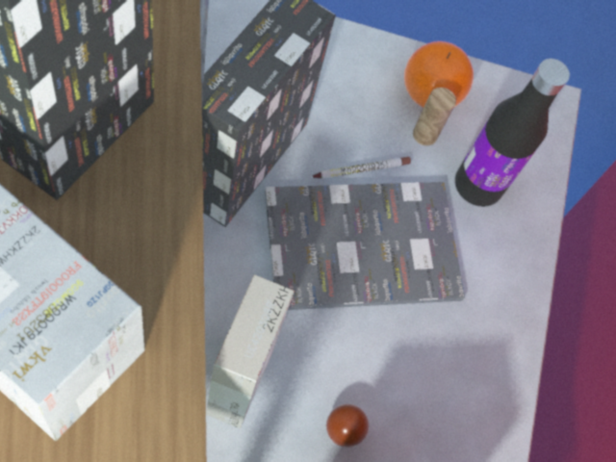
The book at (363, 244) — depth? Report lengths in cm. -> About 101.5 cm.
The box at (259, 100) — depth? Report lengths in cm. -> About 84.2 cm.
The ball at (347, 425) — depth? Report lengths in cm. -> About 89.9 cm.
